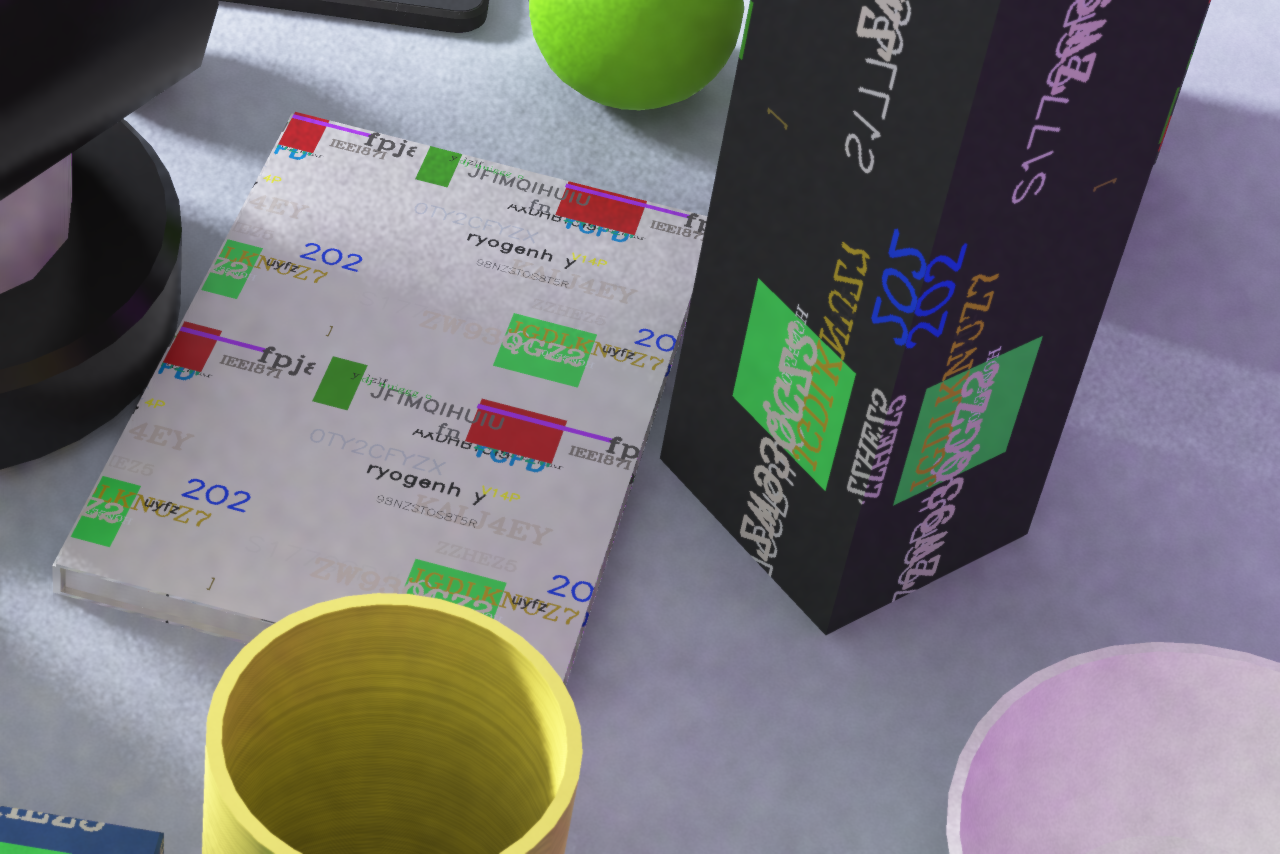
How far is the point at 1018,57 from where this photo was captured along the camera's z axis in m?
0.586

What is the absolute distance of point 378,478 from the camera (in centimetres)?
71.2

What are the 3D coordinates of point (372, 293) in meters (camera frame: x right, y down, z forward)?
(-0.073, -0.036, 0.760)

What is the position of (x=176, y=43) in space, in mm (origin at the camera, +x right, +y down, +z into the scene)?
(-115, -95, 693)

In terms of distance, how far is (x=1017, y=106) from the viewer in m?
0.598

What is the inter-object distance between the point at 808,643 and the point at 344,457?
12.8 centimetres

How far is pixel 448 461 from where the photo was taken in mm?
720

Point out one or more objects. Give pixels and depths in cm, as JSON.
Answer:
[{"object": "book", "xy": [395, 397], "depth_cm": 73.4}]

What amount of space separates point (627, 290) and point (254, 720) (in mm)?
241

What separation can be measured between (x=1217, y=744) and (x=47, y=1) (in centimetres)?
32.9

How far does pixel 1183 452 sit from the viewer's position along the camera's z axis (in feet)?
2.541

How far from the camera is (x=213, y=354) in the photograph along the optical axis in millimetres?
736

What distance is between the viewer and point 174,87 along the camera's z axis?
0.828 meters

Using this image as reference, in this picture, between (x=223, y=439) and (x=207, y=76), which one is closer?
(x=223, y=439)

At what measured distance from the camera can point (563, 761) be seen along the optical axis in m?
0.551

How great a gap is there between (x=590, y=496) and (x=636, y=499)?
2.0 cm

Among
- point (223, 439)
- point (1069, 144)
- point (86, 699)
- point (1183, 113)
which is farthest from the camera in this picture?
point (1183, 113)

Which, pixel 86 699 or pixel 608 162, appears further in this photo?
pixel 608 162
